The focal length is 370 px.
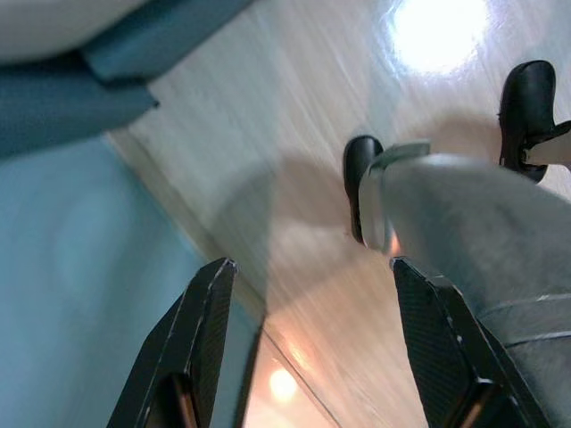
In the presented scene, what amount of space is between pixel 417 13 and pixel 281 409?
0.806 m

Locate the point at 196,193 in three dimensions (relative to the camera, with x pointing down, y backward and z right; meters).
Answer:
(-0.034, -0.658, -0.165)

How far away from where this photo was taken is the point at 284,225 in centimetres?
66.4

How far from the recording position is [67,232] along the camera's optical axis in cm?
42.4

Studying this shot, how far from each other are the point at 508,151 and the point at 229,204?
0.482 meters

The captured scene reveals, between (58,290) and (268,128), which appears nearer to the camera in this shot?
(58,290)

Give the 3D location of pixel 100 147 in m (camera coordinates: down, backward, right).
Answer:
(-0.103, -0.573, -0.296)

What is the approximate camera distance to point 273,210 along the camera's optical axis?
0.658 m

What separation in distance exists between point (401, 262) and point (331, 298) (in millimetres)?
617

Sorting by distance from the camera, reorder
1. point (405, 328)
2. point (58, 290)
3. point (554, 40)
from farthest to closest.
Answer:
1. point (554, 40)
2. point (58, 290)
3. point (405, 328)

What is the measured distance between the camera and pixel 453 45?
559mm

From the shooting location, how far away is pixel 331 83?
0.589m

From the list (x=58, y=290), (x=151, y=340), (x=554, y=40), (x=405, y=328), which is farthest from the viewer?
(x=554, y=40)

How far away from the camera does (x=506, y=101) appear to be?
578 millimetres

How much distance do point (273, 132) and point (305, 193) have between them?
0.120 m

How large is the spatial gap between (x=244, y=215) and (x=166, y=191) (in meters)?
0.144

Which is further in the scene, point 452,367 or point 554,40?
point 554,40

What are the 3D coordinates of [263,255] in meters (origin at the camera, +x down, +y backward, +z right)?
(0.079, -0.683, -0.046)

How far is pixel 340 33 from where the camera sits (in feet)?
1.857

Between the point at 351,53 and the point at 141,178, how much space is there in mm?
403

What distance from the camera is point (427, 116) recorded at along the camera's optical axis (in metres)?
0.593

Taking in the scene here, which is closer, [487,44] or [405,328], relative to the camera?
[405,328]

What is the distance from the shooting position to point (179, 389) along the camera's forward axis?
6.8cm
